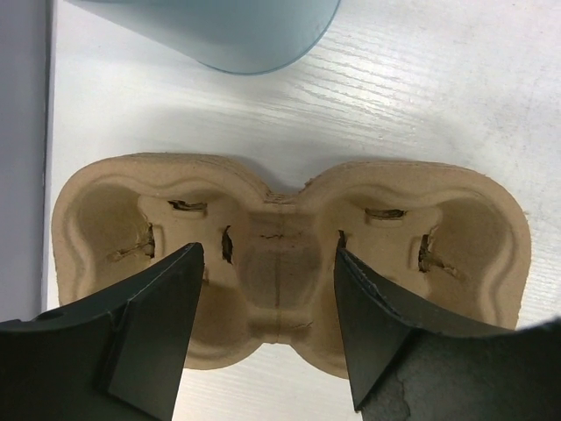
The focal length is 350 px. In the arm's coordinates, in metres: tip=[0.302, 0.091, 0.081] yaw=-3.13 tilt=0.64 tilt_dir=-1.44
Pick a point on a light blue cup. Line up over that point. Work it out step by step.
Light blue cup: at (281, 22)
Spot straight below the gripper: (268, 250)
Error right in the picture ≈ 0.005 m
Error up in the picture ≈ 0.092 m
Picture right, in the arm's axes = (cos(yaw), sin(yaw)) = (cos(-3.13), sin(-3.13)) = (-1.000, -0.012)
Picture up, in the arm's axes = (-sin(yaw), cos(yaw)) = (0.012, -1.000)
Move = error right × picture right + error up × picture up = 0.005 × (-1.000, -0.012) + 0.092 × (0.012, -1.000) = (-0.004, -0.092) m
Target = tip + move = (0.302, 0.091) + (-0.004, -0.092) = (0.298, -0.001) m
Length of the move = √((-0.004)² + (-0.092)²) = 0.092 m
Lined up to begin with (within 0.02 m)? 0.092 ≥ 0.02, so no
